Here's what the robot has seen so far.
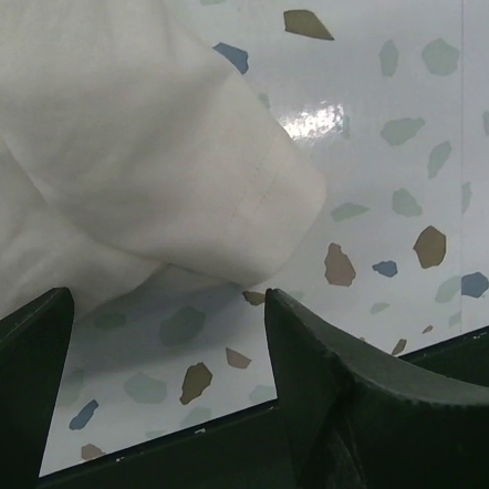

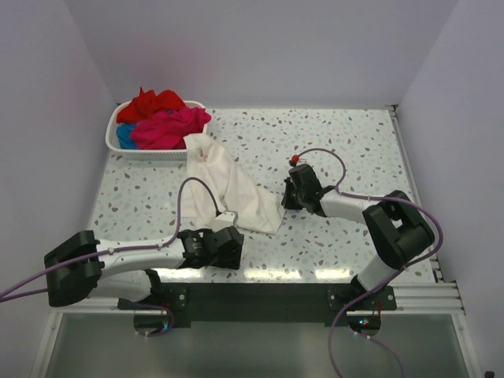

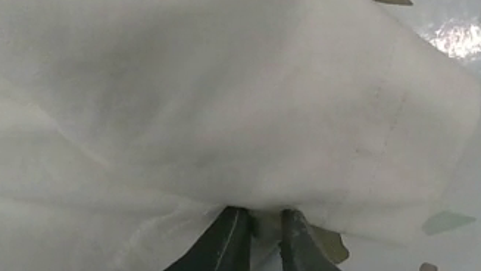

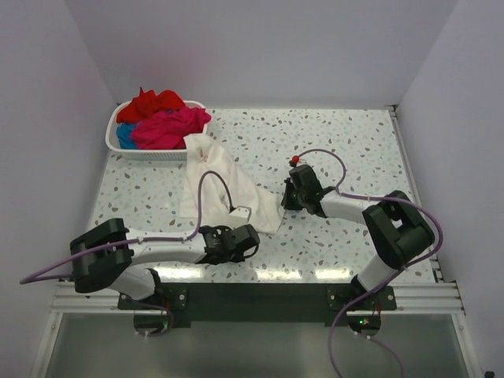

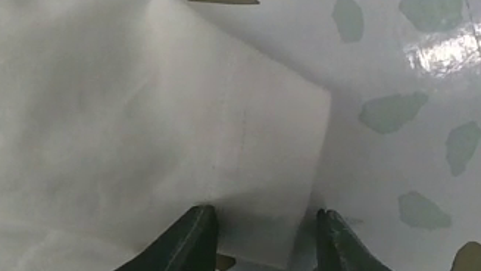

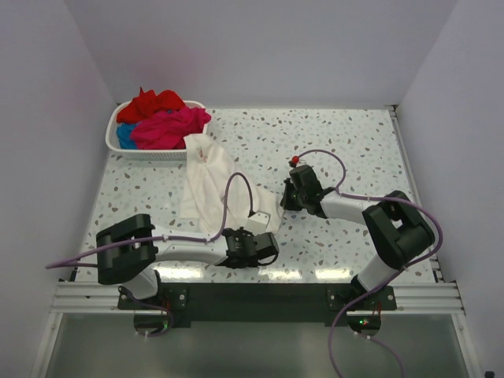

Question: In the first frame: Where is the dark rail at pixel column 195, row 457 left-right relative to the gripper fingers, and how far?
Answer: About 10 mm to the right, I think.

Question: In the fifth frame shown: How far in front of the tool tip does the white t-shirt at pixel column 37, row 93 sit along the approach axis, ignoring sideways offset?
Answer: 8 mm forward.

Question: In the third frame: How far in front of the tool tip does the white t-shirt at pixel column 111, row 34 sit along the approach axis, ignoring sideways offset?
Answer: Estimated 10 mm.

